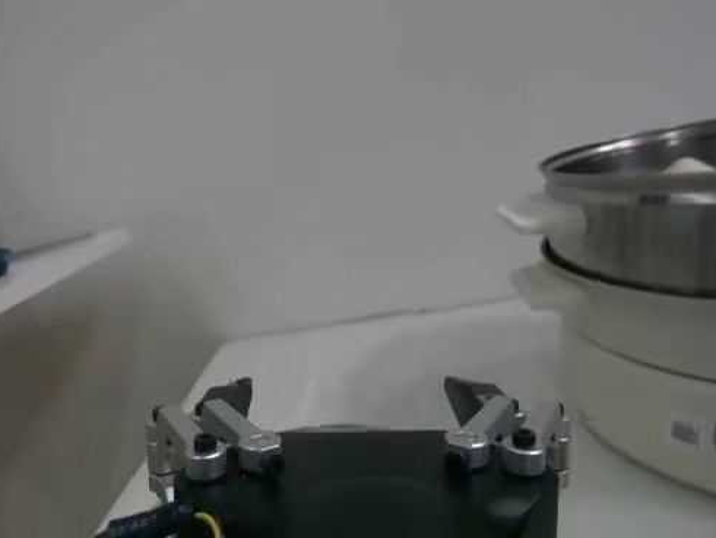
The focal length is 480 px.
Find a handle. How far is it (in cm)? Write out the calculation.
Position in the image: (539, 215)
Edge pixels: (497, 214), (583, 214)
Size in the image = 583 - 497 = 86 px
True size ~ 6.5 cm
Depth = focal length * true size / size in the image = 480 * 6.5 / 86 = 36.3 cm
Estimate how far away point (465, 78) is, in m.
0.622
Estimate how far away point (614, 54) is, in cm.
59.9
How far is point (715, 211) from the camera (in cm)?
25.5
